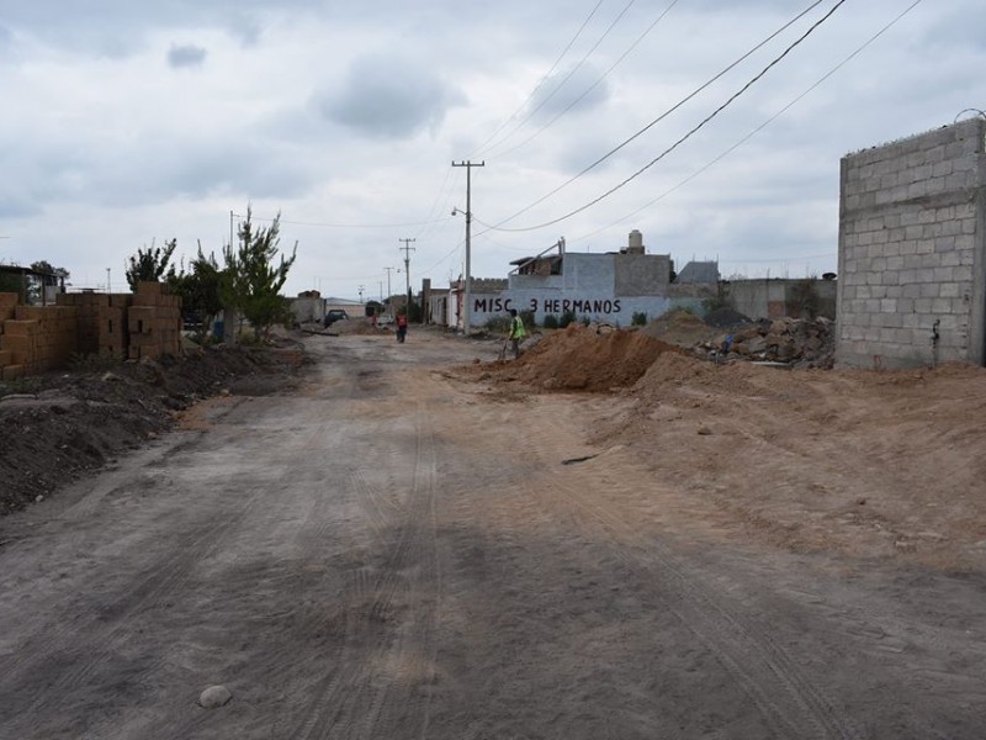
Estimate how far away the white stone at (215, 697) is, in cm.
403.9
